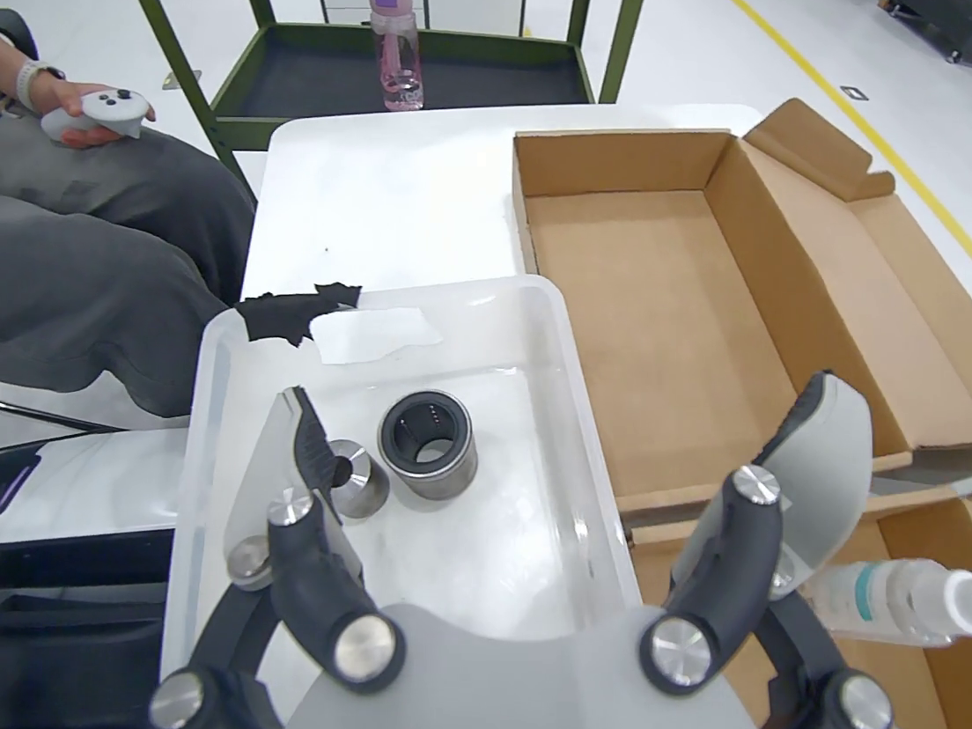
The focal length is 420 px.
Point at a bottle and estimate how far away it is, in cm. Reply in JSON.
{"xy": [910, 601], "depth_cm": 17.8}
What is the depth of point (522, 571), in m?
0.268
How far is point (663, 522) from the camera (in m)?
0.238
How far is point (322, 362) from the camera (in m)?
0.281
